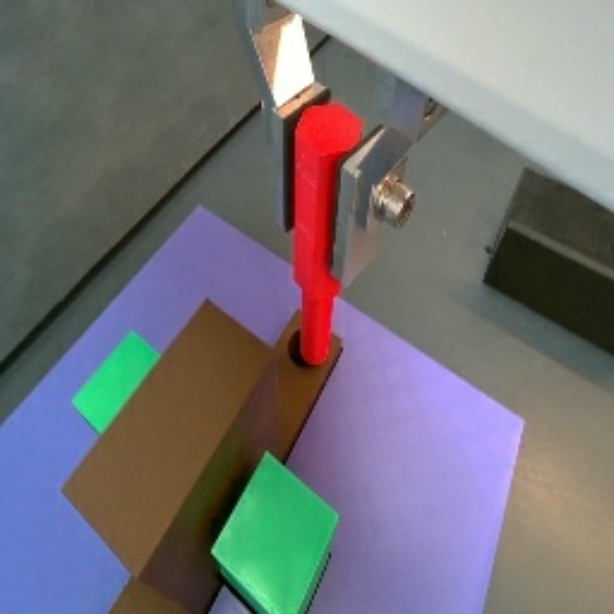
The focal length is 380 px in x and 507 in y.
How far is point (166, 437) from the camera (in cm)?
10.7
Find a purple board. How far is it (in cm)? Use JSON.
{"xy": [416, 464], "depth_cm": 18.5}
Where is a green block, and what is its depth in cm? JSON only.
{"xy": [274, 548], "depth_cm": 11.7}
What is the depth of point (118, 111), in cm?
32.0
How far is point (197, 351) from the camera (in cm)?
12.0
